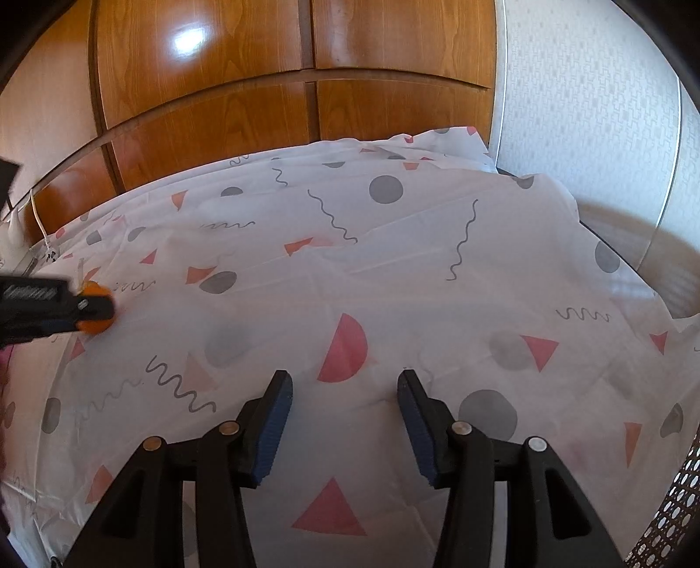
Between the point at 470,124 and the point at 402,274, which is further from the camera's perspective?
the point at 470,124

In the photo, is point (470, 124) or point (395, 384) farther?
point (470, 124)

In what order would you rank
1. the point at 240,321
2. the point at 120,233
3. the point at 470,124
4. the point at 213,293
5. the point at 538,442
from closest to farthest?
the point at 538,442 < the point at 240,321 < the point at 213,293 < the point at 120,233 < the point at 470,124

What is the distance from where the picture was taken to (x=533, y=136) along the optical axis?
0.345 meters

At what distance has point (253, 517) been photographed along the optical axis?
7.7cm

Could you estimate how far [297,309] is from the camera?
0.527 feet

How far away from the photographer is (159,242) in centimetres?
24.3

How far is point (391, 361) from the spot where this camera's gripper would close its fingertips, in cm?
2.4

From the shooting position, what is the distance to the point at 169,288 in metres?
0.185

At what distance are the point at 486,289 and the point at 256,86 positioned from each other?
0.442m

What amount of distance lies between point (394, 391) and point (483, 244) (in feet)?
0.473

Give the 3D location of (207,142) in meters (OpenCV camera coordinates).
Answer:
(-0.232, -0.275, 0.351)

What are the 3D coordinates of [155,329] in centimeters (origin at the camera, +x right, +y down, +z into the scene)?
(-13.3, 1.7, 15.5)

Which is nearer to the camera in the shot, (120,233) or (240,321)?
(240,321)

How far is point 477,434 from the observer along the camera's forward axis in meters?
0.070

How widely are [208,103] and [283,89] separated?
126mm

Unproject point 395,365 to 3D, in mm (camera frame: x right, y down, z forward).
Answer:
(26, 30, 131)

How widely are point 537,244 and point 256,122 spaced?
0.435 meters

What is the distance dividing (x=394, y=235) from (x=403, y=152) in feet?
0.809

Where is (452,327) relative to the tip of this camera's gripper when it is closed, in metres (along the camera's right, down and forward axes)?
(0.061, -0.024, 0.017)

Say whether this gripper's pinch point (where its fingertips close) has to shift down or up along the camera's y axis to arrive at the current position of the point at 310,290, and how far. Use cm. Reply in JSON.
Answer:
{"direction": "up", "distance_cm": 4.6}

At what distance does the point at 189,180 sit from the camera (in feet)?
1.139

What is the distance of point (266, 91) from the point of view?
0.320 meters

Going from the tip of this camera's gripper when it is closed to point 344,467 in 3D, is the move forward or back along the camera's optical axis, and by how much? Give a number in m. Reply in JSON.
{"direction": "back", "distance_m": 0.034}

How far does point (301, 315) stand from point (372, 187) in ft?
0.472

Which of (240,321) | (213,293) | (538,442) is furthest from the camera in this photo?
(213,293)

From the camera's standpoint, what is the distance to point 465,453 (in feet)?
0.205
